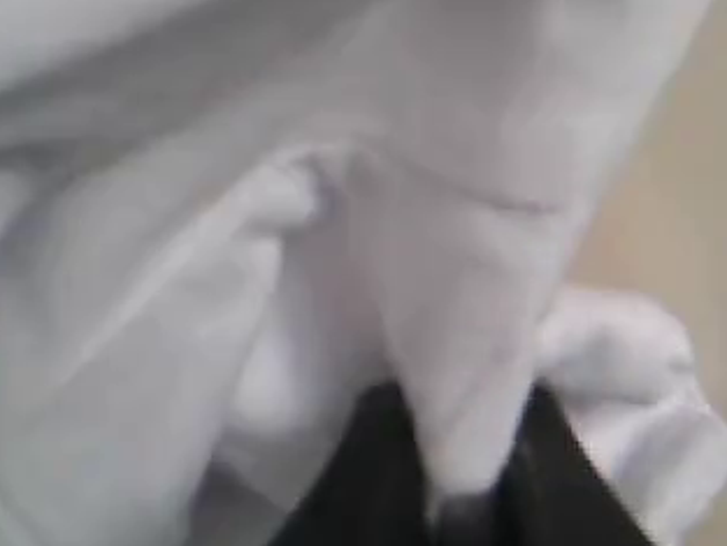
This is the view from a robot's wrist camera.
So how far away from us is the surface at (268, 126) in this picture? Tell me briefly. Depth: 11 centimeters.
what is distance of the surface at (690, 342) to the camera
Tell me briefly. Close to 13 centimeters.
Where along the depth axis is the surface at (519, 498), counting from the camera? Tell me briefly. Its depth is about 9 centimeters.
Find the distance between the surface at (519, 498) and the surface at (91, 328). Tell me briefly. Just about 5 centimeters.
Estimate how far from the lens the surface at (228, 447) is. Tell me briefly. Estimated at 13 centimeters.
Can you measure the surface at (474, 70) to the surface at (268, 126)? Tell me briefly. It comes to 2 centimeters.
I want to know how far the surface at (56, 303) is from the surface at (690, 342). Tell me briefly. 7 centimeters or so.
